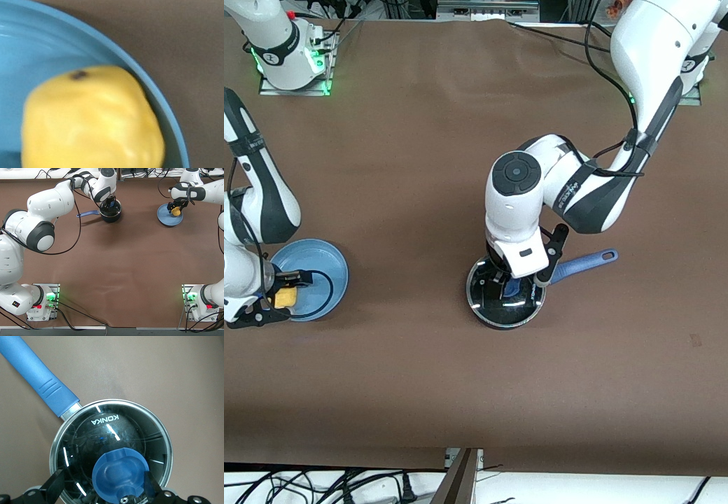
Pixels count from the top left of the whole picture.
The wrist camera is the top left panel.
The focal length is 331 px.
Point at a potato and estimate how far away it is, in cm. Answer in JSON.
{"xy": [91, 158], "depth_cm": 12.5}
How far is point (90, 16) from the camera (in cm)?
15.7
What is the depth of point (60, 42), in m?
0.149
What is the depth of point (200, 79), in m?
0.168
